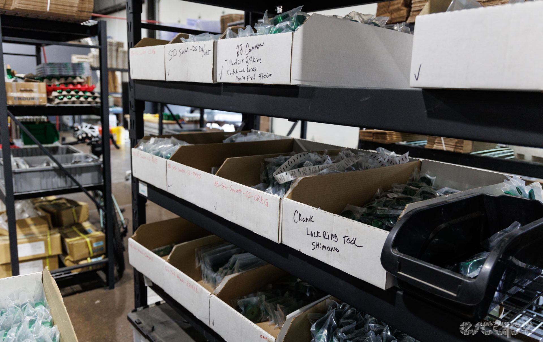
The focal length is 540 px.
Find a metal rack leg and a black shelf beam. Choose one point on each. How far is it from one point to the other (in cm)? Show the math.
Metal rack leg: pixel (107, 149), depth ~ 348.3 cm
Black shelf beam: pixel (55, 109), depth ~ 346.6 cm
Difference in the image plane ~ 41.6 cm
Depth difference = 348.3 - 346.6 = 1.7 cm
Total distance = sqrt(difference in the image plane**2 + depth difference**2) = sqrt(41.6**2 + 1.7**2) = 41.6 cm
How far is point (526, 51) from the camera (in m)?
1.32
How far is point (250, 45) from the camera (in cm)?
182.1
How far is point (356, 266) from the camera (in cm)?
158.8
